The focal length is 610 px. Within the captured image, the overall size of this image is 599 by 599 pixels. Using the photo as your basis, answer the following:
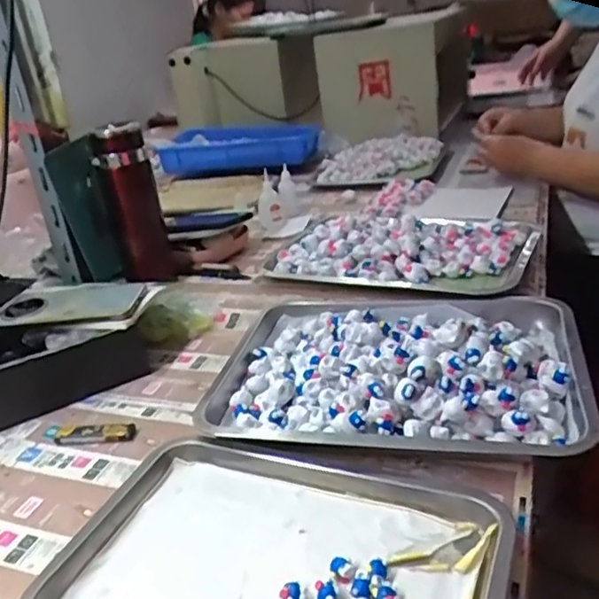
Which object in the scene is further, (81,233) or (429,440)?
(81,233)

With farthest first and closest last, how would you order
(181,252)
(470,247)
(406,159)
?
(406,159) → (181,252) → (470,247)

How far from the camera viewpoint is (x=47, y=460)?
0.593 metres

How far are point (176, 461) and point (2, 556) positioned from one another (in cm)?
15.4

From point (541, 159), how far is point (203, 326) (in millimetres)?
553

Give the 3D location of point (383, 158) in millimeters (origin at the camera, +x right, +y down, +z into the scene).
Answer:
(157, -265, 1147)

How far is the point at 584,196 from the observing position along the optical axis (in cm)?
90.4

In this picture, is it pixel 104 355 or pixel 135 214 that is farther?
pixel 135 214

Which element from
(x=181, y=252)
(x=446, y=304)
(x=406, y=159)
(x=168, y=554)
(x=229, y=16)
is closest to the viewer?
(x=168, y=554)

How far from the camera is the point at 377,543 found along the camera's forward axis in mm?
453

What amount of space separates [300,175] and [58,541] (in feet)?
2.922

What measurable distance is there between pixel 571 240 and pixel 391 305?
418 mm

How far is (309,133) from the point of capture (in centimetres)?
129.8

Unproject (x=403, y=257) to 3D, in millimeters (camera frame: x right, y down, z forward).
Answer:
(131, -53, 770)

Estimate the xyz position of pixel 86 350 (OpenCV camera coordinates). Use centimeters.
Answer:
(-23.6, 5.7, 67.8)

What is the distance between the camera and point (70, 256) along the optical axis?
0.801m

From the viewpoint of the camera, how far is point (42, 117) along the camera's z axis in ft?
2.460

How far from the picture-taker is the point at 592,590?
1.106m

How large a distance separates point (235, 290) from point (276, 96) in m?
0.717

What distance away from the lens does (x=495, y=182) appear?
99.8 centimetres

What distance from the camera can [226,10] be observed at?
84.56 inches

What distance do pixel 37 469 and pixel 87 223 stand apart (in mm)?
356
